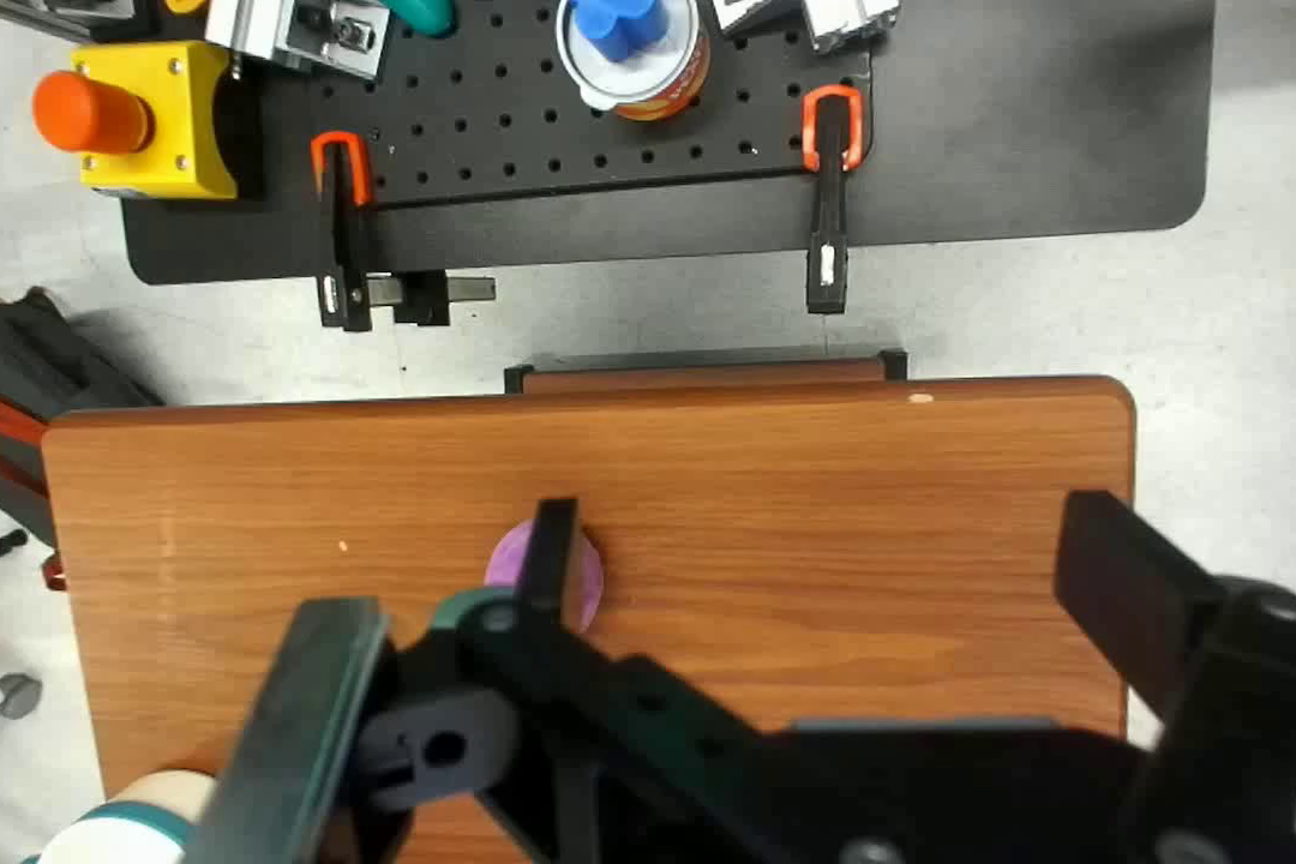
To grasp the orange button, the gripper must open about 3.5 centimeters.
